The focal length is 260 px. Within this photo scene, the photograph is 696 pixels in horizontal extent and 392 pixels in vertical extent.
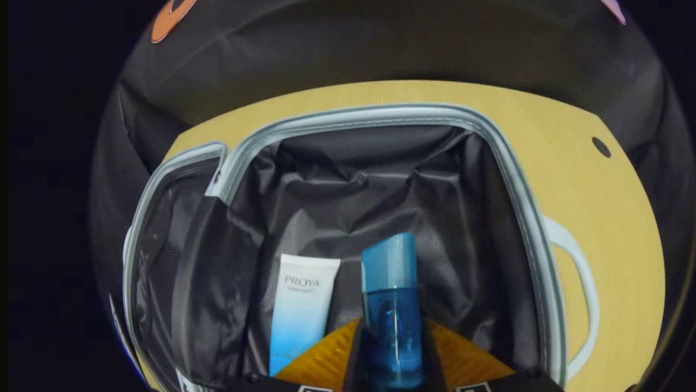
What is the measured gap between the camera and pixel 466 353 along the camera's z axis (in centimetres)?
8.1

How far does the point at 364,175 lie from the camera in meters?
0.306

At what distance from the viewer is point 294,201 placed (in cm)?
30.3

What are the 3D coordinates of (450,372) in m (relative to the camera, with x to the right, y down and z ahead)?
(0.035, 0.072, 0.069)

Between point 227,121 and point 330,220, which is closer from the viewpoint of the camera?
point 330,220

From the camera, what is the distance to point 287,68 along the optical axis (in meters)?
0.438

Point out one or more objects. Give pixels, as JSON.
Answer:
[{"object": "handle", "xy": [594, 299]}, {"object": "white-to-blue tube", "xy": [303, 310]}, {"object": "blue bottle", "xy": [392, 334]}]

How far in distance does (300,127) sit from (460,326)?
27.3 cm

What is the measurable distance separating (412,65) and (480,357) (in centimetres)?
57.1

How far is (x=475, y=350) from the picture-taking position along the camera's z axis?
0.081 meters

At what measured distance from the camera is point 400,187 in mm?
291

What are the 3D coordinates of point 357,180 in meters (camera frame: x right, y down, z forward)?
(0.011, -0.021, 0.305)

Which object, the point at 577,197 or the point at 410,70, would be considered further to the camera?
the point at 410,70

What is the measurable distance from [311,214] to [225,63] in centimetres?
35.9

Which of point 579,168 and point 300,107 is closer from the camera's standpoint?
point 579,168

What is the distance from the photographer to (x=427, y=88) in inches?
17.55

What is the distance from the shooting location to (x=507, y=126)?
0.351 m

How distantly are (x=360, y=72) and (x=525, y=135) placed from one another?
345mm
